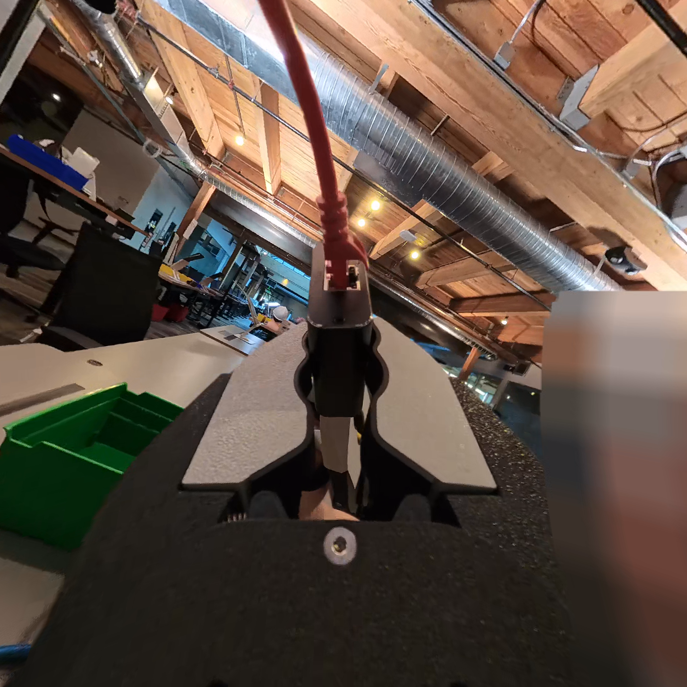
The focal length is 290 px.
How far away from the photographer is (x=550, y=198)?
2293 mm

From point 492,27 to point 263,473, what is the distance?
295.8 cm

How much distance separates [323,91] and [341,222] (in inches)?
106.52

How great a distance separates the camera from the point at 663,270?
7.933 ft

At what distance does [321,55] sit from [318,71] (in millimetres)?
94

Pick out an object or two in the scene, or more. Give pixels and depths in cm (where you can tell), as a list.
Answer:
- white table [156,364]: 99.5 cm
- red cord [316,141]
- small black switch [340,356]: 10.4 cm
- green bin [67,457]: 28.6 cm

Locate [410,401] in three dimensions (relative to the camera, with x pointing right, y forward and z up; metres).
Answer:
(0.020, 0.084, -0.017)

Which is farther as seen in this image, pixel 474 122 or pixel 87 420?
pixel 474 122

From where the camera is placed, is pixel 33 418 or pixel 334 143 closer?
pixel 33 418

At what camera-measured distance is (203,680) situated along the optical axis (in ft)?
0.120

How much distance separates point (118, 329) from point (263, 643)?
1673mm

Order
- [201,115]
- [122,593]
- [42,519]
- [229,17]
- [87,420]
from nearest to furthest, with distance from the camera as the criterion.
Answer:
[122,593] → [42,519] → [87,420] → [229,17] → [201,115]

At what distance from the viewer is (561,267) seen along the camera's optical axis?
2.658 meters

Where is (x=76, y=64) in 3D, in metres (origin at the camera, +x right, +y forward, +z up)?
(-4.231, 4.566, 4.418)

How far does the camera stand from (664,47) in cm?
148.2

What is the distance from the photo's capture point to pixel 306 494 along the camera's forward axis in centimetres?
20.7

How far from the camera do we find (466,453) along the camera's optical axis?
0.229 ft

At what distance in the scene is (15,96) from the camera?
4.788m
